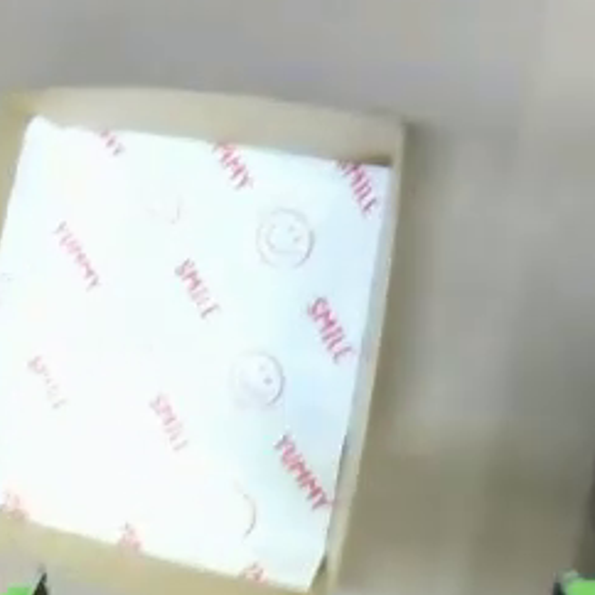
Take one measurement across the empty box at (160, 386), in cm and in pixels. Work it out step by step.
Real span ≈ 15.6 cm
Edges: (131, 591), (203, 95)
Apparent span = √((203 − 131)² + (591 − 95)²) = 501 px
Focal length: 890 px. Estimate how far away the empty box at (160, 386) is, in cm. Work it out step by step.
Depth = focal length × real span / apparent span = 890 × 15.6 / 501 = 27.7 cm
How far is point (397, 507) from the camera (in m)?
0.266
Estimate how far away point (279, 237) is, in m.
0.270
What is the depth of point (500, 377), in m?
0.255
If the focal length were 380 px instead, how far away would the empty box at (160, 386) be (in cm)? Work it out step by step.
Depth = focal length × real span / apparent span = 380 × 15.6 / 501 = 11.8 cm
